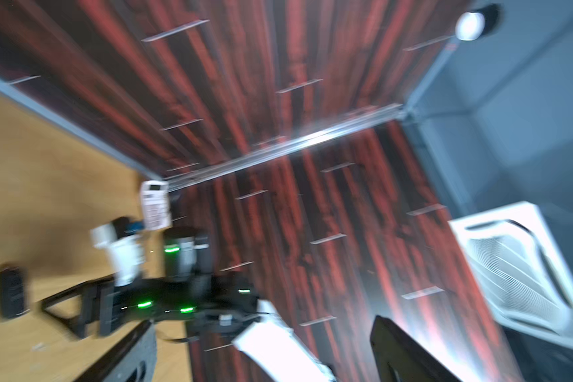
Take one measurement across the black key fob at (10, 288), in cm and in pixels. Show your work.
Actual size ≈ 7.2 cm
Endpoints: (7, 265), (14, 317)
Apparent size = sqrt((14 - 7)^2 + (317 - 265)^2) = 52 px
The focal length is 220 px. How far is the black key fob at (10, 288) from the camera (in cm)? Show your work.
Depth = focal length * actual size / apparent size = 220 * 7.2 / 52 = 30.5 cm
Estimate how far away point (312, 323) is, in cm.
72.2
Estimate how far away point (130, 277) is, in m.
0.318
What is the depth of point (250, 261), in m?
0.793
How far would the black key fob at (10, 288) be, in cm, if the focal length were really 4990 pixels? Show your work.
Depth = focal length * actual size / apparent size = 4990 * 7.2 / 52 = 690.9 cm
